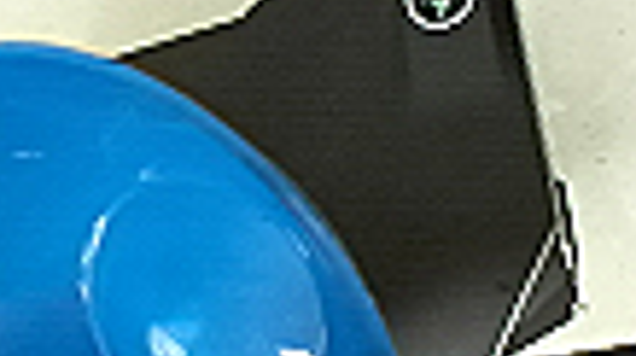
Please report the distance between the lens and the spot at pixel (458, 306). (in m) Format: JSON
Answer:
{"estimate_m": 0.373}
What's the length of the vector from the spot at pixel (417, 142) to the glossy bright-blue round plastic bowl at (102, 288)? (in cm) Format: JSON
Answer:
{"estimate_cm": 27.9}
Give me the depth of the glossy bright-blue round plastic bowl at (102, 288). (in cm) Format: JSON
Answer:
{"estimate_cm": 18.8}
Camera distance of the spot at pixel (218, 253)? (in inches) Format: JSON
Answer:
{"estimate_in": 6.8}
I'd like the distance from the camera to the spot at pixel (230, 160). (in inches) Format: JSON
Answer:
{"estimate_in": 6.0}
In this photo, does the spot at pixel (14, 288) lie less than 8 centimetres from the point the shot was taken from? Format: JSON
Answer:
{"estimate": false}
